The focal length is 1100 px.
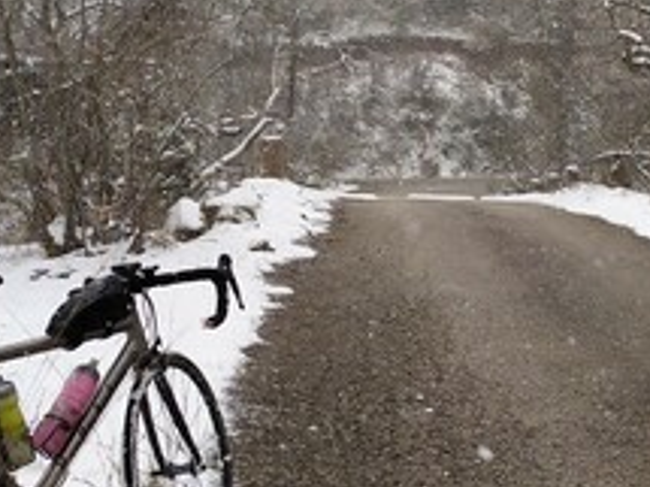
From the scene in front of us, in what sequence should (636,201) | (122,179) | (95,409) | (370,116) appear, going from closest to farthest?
(95,409) < (122,179) < (636,201) < (370,116)

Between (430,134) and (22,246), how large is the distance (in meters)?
37.2

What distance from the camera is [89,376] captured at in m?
3.44

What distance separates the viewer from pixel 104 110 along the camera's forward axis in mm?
9465

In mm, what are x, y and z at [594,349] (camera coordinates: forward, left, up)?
(7271, -1828, -719)

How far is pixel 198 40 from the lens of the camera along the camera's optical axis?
10023 millimetres

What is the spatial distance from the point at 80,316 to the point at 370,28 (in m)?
46.8

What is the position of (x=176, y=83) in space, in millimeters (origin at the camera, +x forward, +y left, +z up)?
(10193, 1304, 1448)

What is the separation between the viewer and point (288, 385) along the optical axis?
6246 mm

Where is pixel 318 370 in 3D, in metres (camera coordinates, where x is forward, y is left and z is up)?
(6.58, 0.02, -0.75)

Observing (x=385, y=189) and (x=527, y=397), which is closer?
(x=527, y=397)

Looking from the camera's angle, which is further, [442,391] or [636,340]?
[636,340]

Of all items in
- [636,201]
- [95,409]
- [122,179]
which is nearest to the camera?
[95,409]

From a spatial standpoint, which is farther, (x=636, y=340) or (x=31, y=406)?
(x=636, y=340)

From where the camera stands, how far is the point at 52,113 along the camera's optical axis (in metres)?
9.47

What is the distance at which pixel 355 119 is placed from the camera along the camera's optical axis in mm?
46280

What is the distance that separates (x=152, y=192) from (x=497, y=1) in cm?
4208

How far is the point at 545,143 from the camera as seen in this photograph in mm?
34789

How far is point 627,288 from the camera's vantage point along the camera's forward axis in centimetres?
931

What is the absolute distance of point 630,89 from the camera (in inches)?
966

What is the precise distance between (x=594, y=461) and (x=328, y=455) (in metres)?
1.27

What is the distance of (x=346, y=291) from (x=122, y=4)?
3.09m

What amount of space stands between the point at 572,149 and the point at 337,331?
1060 inches
